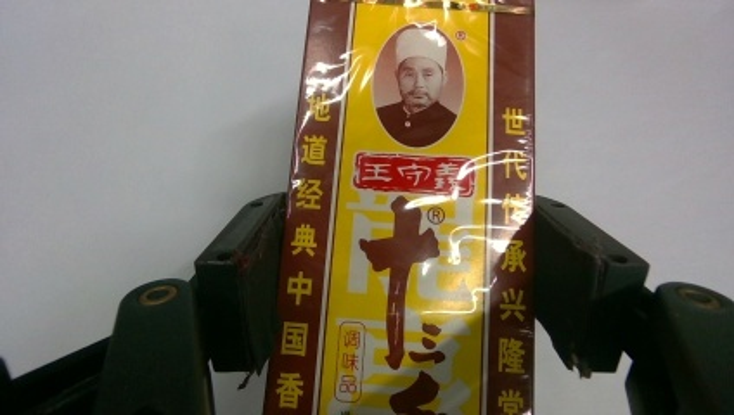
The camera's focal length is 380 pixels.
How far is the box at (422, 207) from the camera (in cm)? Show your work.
Real size ≈ 5.1 cm
Edges: (288, 207), (530, 207)
Size in the image = 530 - 288 = 242 px
Distance = focal length · real size / size in the image = 380 · 5.1 / 242 = 8.0 cm
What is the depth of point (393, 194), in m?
0.079
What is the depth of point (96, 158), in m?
0.150
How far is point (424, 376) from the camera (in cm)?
7.3
